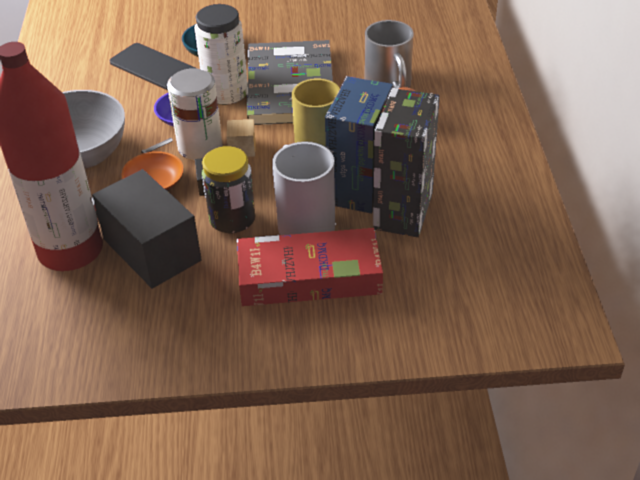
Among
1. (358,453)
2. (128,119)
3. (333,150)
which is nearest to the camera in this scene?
(333,150)

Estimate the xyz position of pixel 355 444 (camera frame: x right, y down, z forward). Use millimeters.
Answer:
(79, 454, 2134)

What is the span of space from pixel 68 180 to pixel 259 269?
256 mm

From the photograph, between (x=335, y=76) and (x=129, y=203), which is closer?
(x=129, y=203)

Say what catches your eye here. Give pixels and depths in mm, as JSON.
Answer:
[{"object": "book", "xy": [281, 76], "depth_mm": 1521}, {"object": "mug", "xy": [389, 57], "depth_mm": 1460}]

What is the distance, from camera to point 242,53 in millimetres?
1460

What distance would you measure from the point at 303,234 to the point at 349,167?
0.113 meters

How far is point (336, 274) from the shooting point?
1.182m

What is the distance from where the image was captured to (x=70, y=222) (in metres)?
1.203

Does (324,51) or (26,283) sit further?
(324,51)

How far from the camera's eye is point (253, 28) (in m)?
1.661

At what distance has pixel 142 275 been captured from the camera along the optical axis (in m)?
1.230

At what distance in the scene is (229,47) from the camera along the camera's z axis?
56.28 inches

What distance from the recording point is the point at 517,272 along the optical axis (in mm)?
1230

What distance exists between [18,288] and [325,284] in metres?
0.397

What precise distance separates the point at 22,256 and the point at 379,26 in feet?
2.112

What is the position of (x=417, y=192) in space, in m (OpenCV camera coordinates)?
(0.124, -0.061, 1.225)

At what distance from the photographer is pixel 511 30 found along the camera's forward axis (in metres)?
1.769
